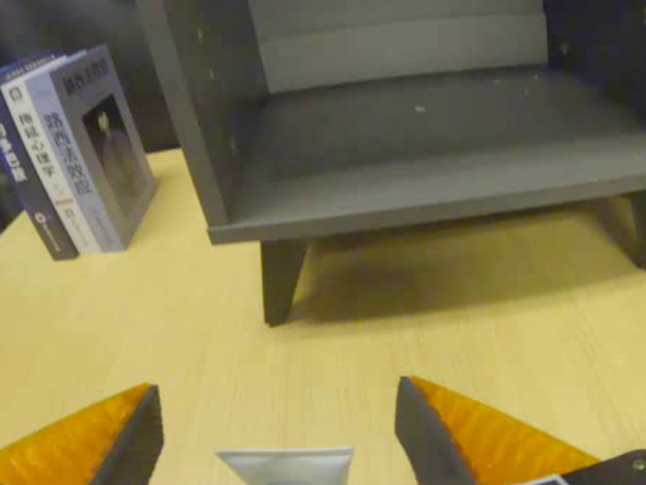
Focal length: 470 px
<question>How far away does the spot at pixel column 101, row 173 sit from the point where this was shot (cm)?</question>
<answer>It's roughly 49.7 cm from the lens.</answer>
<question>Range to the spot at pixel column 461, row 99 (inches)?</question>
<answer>17.1 in from the camera.</answer>
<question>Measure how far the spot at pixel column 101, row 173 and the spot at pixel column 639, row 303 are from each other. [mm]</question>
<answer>~574 mm</answer>
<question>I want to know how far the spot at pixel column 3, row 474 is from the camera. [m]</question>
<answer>Close to 0.075 m.</answer>
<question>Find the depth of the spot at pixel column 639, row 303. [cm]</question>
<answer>It's roughly 32.8 cm from the lens.</answer>
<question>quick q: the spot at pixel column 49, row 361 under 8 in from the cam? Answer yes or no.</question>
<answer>No.</answer>
